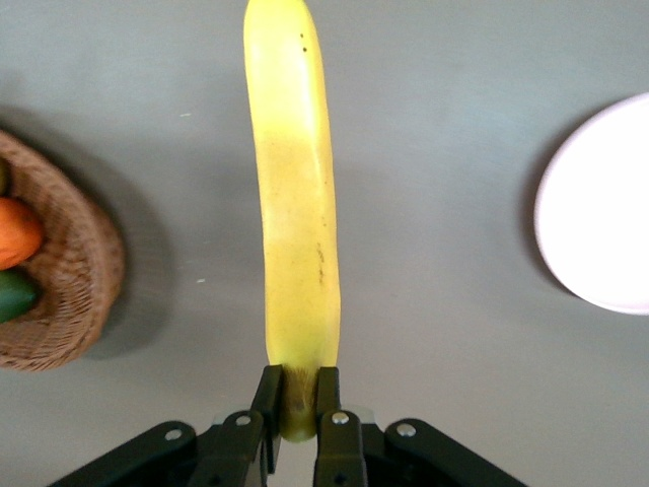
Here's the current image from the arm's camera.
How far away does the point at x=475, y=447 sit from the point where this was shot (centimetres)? 45.2 centimeters
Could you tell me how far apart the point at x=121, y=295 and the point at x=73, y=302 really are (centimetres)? 5.4 centimeters
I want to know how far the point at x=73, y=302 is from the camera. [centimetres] 45.8 centimeters
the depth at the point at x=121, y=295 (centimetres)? 46.5 centimeters
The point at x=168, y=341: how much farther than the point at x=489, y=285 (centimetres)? 6.6 centimeters
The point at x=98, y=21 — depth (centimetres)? 39.3 centimeters
